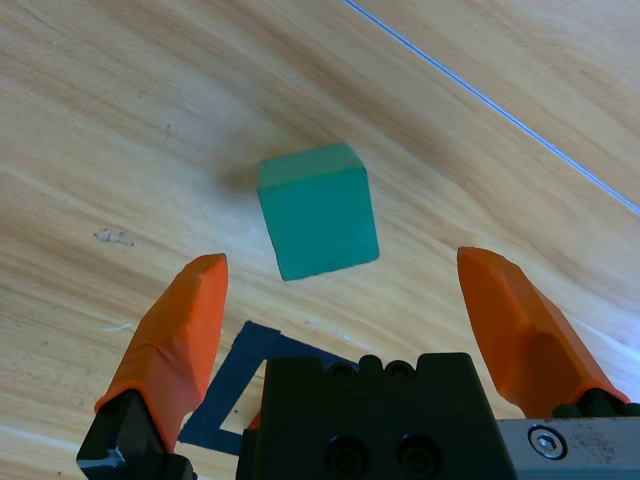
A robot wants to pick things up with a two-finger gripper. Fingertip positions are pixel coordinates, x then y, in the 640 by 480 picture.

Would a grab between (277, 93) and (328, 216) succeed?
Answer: No

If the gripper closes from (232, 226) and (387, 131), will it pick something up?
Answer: Yes

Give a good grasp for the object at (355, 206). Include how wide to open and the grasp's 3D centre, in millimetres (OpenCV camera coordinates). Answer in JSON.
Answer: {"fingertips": [[246, 216], [383, 184]], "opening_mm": 63, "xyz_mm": [-2, -19, 176]}

